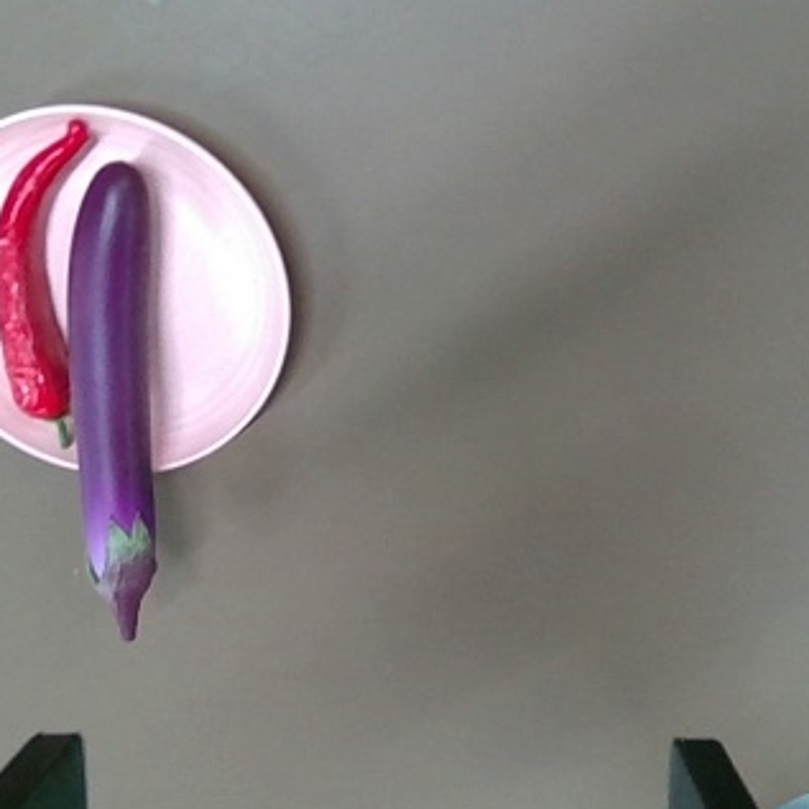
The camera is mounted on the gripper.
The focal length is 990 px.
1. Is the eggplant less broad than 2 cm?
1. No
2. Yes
1. No
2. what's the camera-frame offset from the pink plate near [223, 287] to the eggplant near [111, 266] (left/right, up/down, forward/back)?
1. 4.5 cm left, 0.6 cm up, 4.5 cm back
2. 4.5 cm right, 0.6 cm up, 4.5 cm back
1. 4.5 cm left, 0.6 cm up, 4.5 cm back
